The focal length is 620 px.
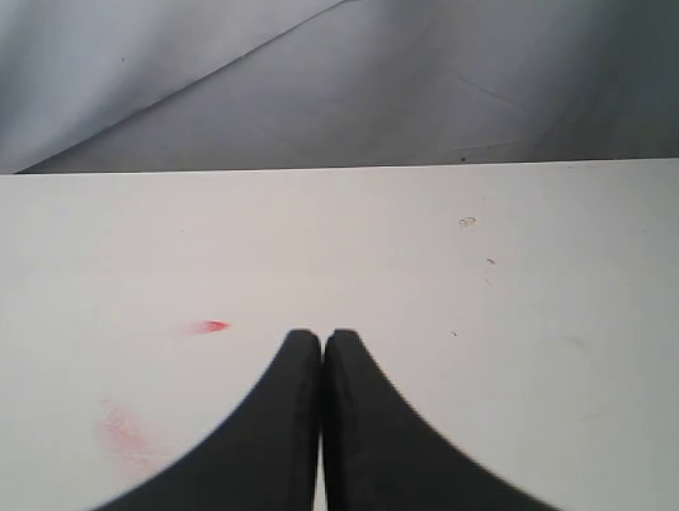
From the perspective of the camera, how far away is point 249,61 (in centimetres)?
94.0

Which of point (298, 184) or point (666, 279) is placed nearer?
point (666, 279)

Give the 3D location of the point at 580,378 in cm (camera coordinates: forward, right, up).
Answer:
(39.3, 14.6, -7.4)

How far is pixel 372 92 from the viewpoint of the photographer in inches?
37.67

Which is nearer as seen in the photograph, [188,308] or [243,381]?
[243,381]

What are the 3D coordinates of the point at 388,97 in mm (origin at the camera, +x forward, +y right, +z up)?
(960, 76, 244)

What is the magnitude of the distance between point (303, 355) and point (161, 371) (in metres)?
0.338

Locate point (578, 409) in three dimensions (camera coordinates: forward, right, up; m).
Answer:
(0.371, 0.137, -0.088)

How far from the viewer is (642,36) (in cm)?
89.5

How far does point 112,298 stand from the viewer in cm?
49.7

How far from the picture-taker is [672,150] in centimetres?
98.2

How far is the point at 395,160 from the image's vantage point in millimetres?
1014

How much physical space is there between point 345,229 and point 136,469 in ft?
0.942

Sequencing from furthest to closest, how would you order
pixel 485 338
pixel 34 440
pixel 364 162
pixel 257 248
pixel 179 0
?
pixel 364 162 → pixel 179 0 → pixel 257 248 → pixel 485 338 → pixel 34 440

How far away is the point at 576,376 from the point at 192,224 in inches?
14.46

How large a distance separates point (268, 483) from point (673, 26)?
3.299ft

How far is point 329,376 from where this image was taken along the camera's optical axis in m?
0.099

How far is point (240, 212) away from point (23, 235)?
0.691 ft

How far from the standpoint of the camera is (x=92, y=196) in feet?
2.198

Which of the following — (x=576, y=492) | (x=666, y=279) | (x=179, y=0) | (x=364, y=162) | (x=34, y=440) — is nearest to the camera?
(x=576, y=492)

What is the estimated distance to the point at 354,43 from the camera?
36.31 inches

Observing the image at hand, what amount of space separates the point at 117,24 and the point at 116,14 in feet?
0.047

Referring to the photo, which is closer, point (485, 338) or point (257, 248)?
point (485, 338)
